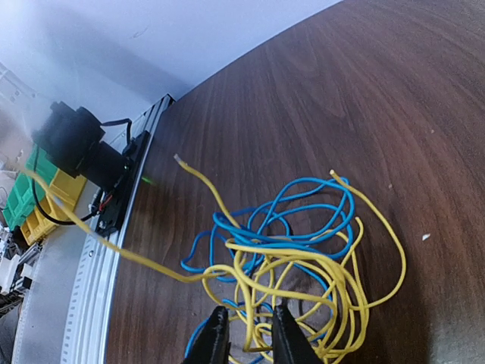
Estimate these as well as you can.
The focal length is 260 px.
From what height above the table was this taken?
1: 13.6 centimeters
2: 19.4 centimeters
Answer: 1
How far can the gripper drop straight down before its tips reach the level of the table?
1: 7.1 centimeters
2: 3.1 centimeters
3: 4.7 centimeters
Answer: 3
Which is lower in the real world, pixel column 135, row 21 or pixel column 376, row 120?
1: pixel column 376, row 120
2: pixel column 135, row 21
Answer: 1
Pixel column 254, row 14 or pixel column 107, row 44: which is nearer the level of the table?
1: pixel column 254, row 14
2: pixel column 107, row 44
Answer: 1
